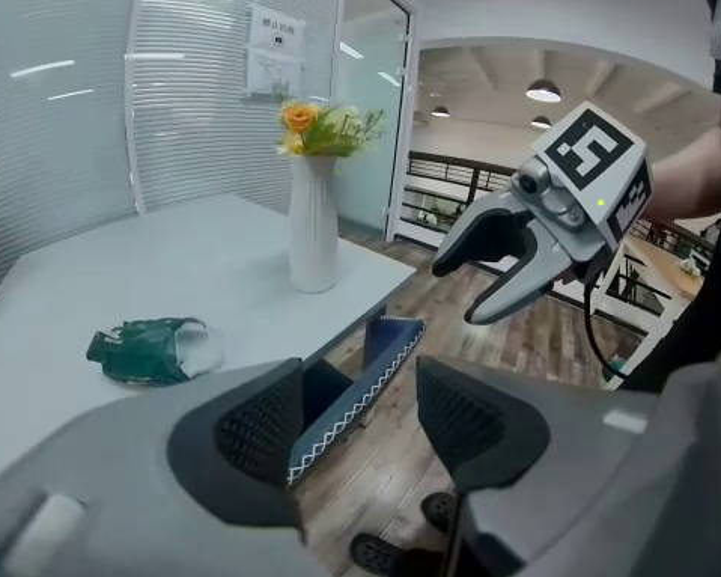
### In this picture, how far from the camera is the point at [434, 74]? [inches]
93.4 in

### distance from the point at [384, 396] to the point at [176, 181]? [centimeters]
137.1 cm

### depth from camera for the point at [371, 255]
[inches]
21.8 in

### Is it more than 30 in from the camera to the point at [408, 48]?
yep

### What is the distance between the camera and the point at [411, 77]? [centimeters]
156.4 cm

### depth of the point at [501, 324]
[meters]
1.459 m

